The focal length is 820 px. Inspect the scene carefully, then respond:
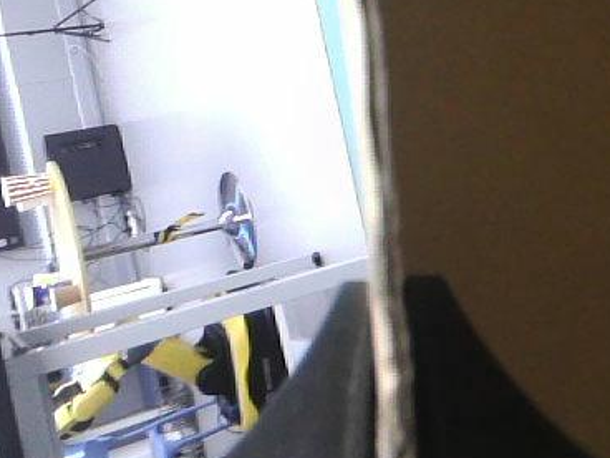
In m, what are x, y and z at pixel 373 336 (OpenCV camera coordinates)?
(0.008, 0.013, 0.099)

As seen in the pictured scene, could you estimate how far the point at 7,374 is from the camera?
5.720 feet

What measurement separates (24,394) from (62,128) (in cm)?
429.3

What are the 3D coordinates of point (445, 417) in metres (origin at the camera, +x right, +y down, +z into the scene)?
(0.014, 0.018, 0.082)

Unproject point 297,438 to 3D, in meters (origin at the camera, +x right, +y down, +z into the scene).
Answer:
(-0.001, 0.019, 0.081)

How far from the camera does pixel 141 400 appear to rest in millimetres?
5641

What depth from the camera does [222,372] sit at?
441.0 cm

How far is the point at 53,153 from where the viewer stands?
562.2 cm

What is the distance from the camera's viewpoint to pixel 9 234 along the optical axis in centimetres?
564.8

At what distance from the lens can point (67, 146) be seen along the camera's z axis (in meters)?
5.648

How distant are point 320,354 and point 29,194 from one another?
151.07 inches

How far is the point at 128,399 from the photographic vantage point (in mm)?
5609

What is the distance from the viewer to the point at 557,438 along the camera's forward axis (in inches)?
3.06

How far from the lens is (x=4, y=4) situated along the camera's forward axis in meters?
5.575

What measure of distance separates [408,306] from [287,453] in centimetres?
3.4
